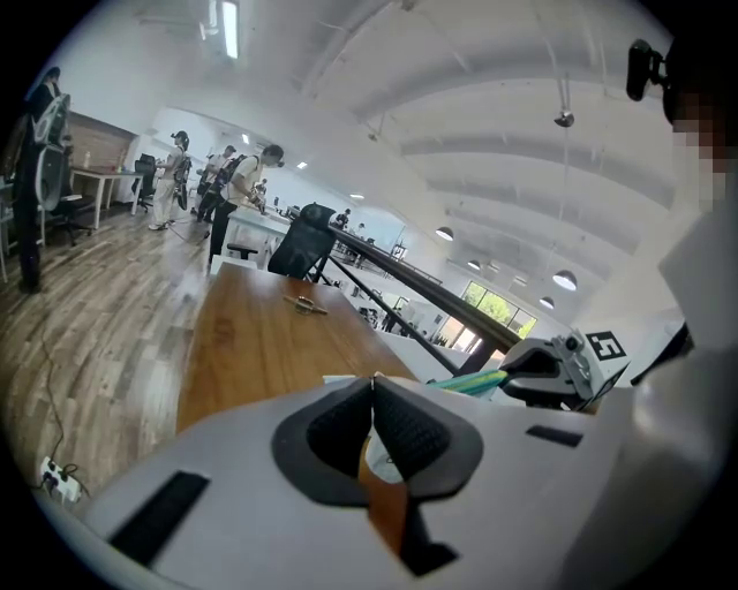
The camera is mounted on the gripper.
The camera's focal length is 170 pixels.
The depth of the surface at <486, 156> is 2.42 m.
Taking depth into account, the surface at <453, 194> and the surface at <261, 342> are 5.33 m apart.
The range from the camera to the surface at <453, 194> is 4.13 m.
